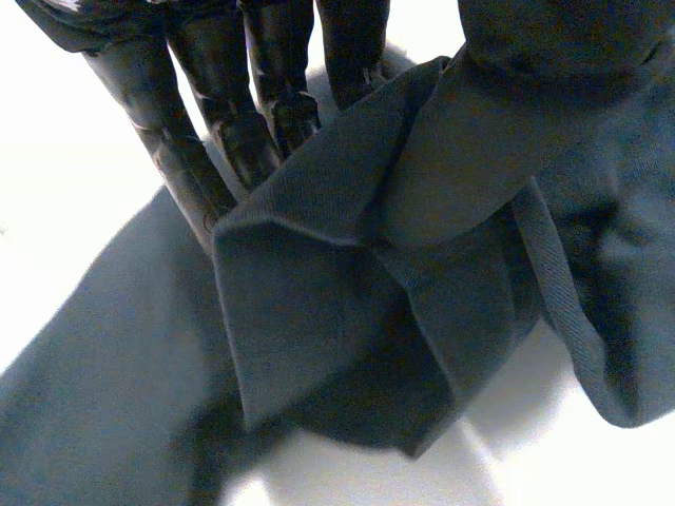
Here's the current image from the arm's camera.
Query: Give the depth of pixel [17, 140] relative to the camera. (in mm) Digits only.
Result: 608
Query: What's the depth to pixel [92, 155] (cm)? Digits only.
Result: 65.4
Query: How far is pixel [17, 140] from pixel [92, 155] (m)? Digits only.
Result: 0.096
